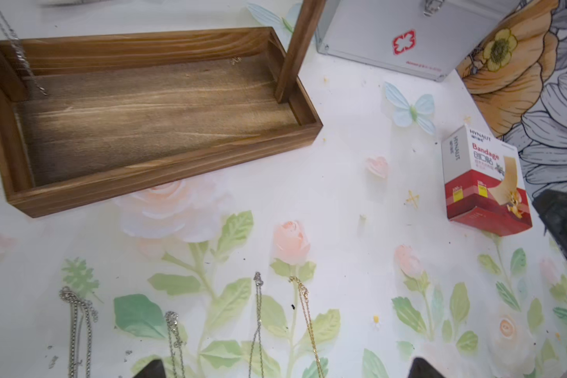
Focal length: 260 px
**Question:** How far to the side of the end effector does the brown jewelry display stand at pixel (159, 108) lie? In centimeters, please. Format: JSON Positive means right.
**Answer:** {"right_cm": -15.0}

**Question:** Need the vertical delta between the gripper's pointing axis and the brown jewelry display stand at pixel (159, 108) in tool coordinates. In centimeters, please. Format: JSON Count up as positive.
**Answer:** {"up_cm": 6.5}

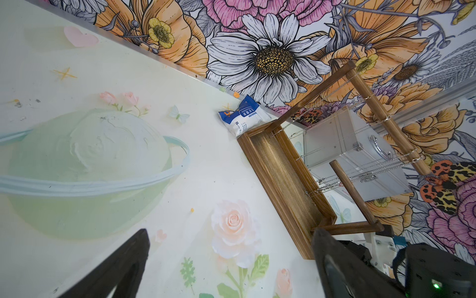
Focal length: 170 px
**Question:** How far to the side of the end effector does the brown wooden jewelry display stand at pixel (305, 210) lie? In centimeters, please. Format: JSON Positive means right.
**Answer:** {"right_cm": 19.3}

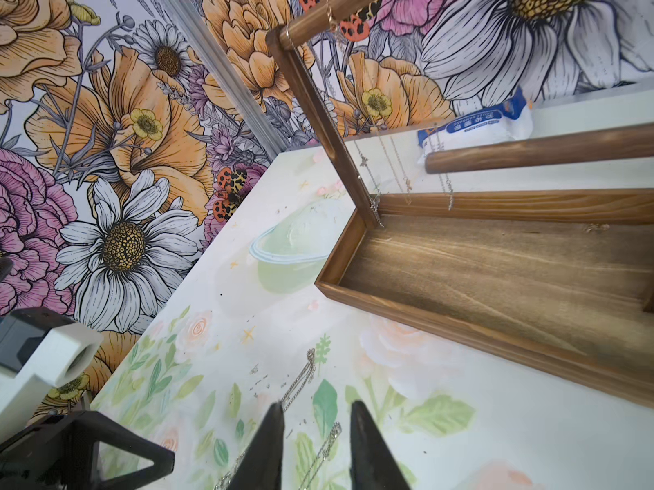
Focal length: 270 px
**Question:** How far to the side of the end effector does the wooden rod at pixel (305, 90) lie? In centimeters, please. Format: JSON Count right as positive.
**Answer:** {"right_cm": -1.4}

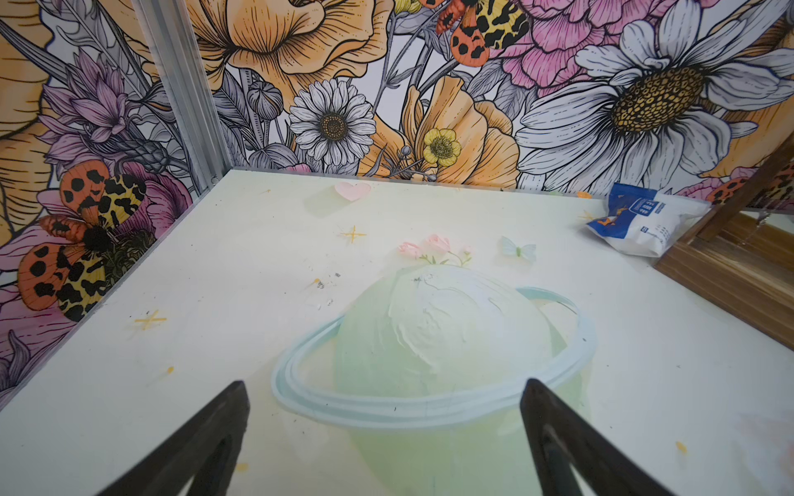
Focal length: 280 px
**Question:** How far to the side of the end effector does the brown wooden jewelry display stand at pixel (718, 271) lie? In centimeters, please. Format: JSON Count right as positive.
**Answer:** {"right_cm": 32.4}

